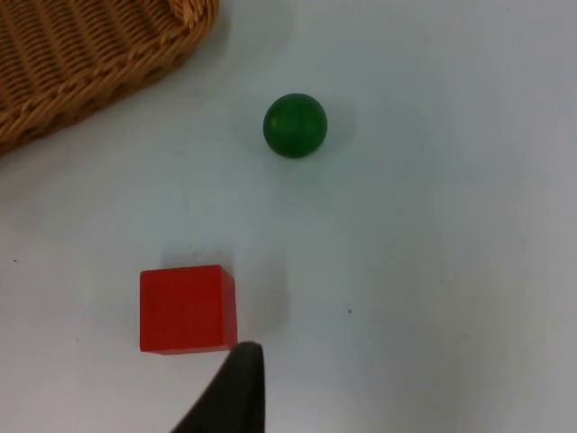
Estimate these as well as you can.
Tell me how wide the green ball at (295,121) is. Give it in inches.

Looks like 1.7 inches.

